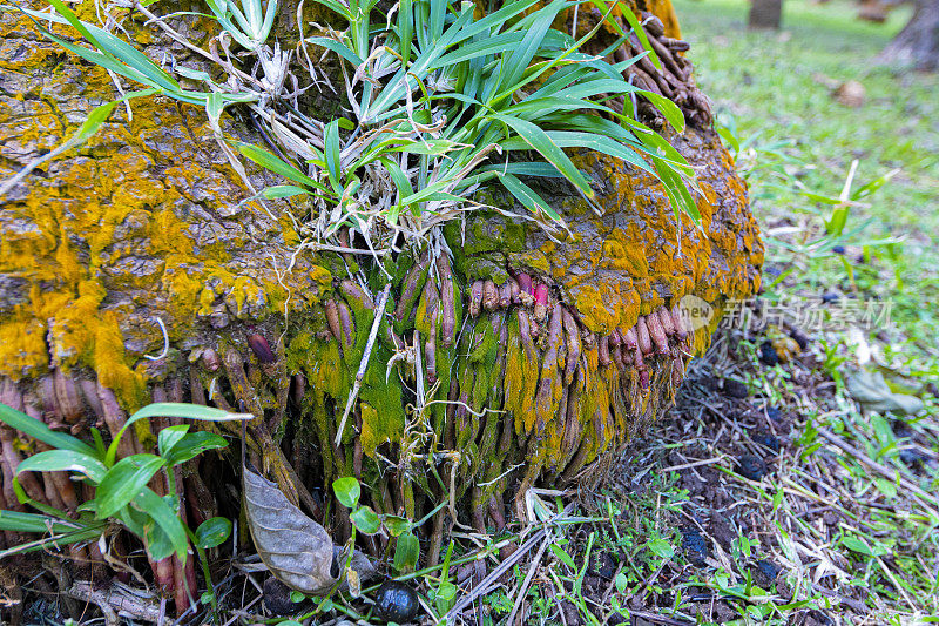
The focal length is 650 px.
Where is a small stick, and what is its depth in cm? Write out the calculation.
Pixel: (363, 362)
Endpoints: (337, 445), (390, 283)
Size in pixels = sqrt((390 - 337)^2 + (445 - 283)^2) = 170 px
Physical size: about 14.3 cm
Depth = focal length * physical size / size in pixels = 650 * 14.3 / 170 = 54.7 cm
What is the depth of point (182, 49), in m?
0.561
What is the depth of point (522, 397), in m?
0.558
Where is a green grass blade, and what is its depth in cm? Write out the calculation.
Pixel: (547, 150)
Endpoints: (497, 114), (594, 194)
Size in pixels = sqrt((594 - 497)^2 + (194 - 114)^2) = 126 px
Physical size: about 9.9 cm
Depth = focal length * physical size / size in pixels = 650 * 9.9 / 126 = 51.1 cm
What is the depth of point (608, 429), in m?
0.592
